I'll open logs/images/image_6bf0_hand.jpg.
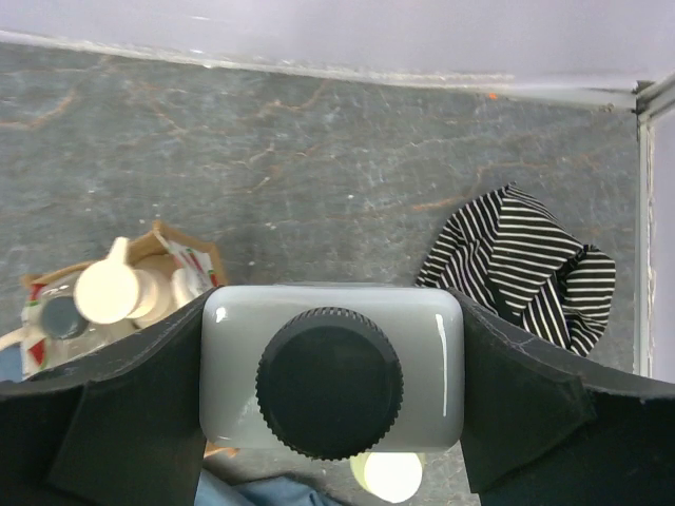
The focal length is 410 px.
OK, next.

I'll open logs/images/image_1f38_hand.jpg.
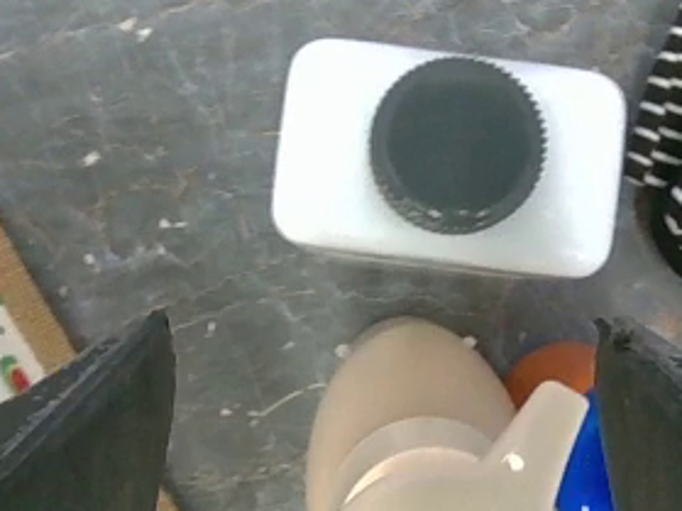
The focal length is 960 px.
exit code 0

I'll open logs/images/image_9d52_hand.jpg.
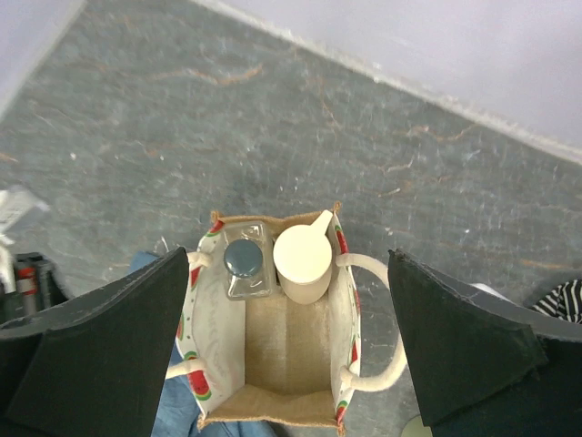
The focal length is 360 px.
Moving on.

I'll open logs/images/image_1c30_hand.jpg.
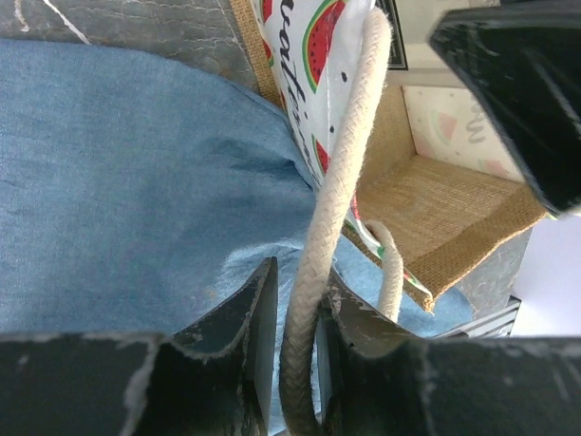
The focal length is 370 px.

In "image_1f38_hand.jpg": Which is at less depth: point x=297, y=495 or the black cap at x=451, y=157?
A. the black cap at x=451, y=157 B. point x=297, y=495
A.
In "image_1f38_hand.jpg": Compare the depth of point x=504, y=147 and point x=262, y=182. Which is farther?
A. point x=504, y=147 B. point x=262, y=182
B.
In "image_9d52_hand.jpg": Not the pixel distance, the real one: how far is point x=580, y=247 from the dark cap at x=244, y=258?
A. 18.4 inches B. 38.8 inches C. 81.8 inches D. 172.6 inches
A.
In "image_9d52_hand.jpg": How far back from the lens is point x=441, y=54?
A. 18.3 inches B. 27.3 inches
A.
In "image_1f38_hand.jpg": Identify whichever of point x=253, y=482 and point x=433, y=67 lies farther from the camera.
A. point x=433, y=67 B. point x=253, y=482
B.
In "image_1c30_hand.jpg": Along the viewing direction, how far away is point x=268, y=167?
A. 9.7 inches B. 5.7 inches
A.
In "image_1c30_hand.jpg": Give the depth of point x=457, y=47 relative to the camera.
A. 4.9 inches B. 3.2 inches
A.
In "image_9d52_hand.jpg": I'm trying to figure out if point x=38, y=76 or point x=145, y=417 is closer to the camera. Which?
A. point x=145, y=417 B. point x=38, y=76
A.
